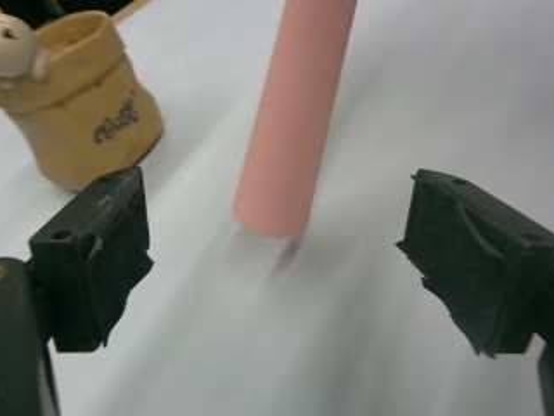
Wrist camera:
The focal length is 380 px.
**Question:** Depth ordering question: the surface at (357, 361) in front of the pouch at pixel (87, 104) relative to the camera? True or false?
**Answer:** True

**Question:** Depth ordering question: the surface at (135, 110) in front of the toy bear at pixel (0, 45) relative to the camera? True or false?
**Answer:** False

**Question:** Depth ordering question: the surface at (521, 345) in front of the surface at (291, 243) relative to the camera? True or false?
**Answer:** True

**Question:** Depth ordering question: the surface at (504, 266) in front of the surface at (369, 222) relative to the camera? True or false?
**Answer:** True

